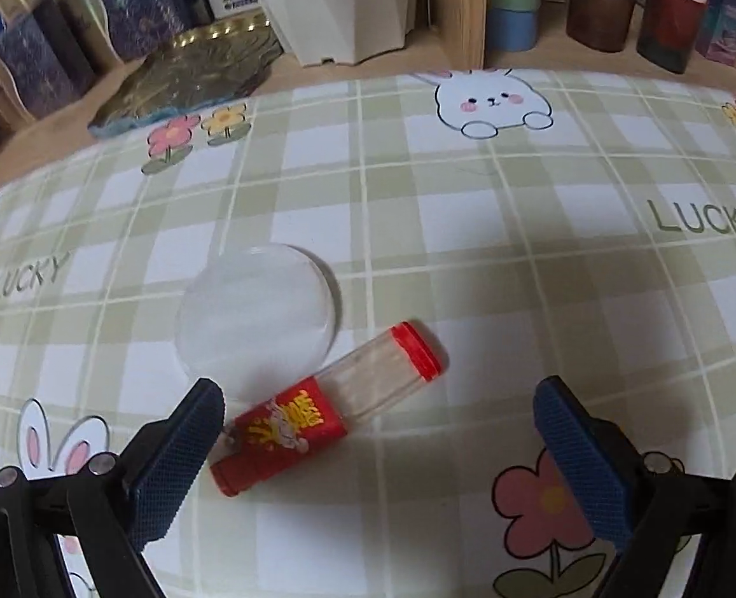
[request] Distance of pixel [371, 194] from the lens? Use cm. Number only.
[reply] 17.3
[request] Where along the depth axis is pixel [93, 431], counting from the camera? Use cm. Number only.
[reply] 13.2
[request] What is the direct line distance between pixel [632, 334] and pixel [597, 146]? Use cm. Number only.
[reply] 11.2
[request] How far off is pixel [565, 393] from whoever took this picture? Use cm. Number only.
[reply] 9.4
[request] Need the farther of pixel [597, 146] and pixel [175, 140] from the camera.
[reply] pixel [175, 140]
[request] how far away is pixel [632, 334] from the camera in this shot
Use cm. Number only.
[reply] 12.6
[request] Can you measure pixel [190, 115] to pixel [93, 431]? Use cm. Number only.
[reply] 21.0
[request] How far is pixel [565, 393] to pixel [175, 140]? Use cm. Number only.
[reply] 25.4
